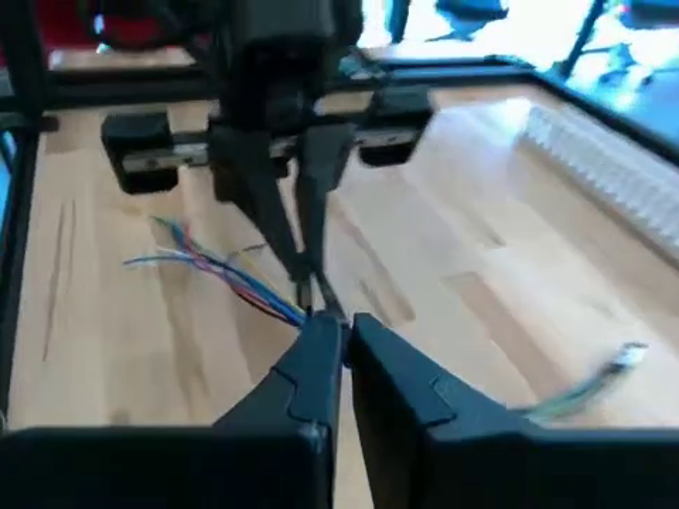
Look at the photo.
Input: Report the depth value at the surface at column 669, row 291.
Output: 16.8 in.
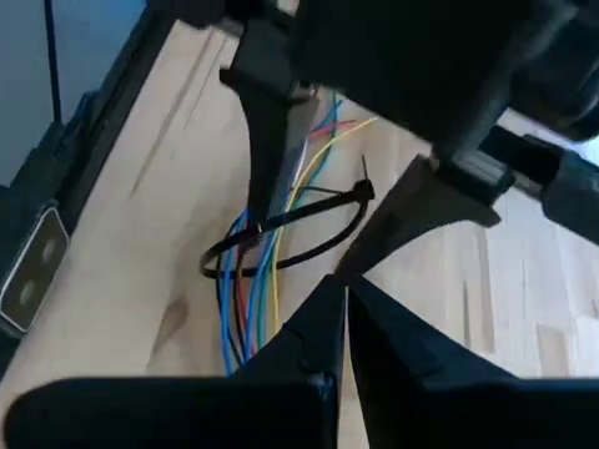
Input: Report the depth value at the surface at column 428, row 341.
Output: 2.7 in.
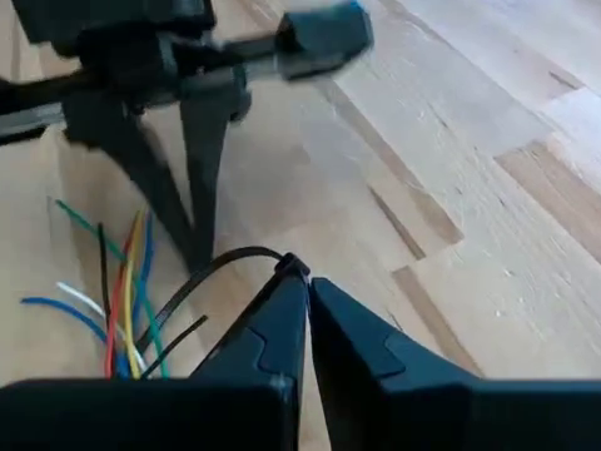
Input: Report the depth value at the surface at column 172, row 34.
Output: 6.1 in.
